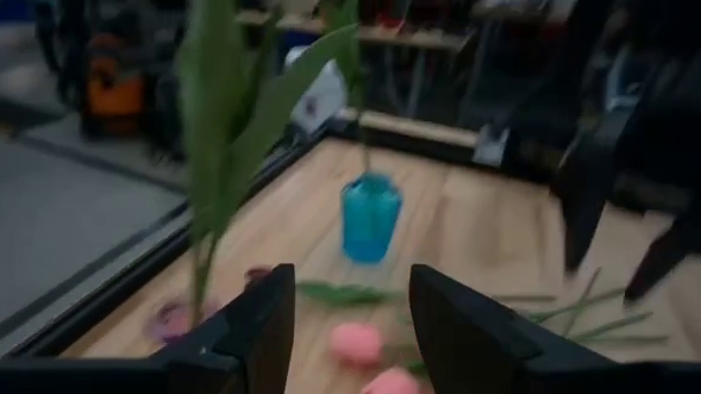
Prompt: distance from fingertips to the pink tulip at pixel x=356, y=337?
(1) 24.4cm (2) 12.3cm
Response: 1

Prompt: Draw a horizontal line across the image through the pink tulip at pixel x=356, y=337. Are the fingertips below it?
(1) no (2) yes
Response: 1

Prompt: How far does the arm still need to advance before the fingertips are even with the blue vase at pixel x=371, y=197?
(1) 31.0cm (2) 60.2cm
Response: 1

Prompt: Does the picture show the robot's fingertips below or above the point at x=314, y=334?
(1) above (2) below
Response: 1

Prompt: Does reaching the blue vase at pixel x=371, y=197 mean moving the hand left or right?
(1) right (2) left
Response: 1

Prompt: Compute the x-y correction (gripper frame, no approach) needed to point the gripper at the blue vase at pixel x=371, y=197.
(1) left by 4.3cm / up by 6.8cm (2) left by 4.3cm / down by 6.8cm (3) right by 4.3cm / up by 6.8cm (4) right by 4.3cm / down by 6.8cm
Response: 4

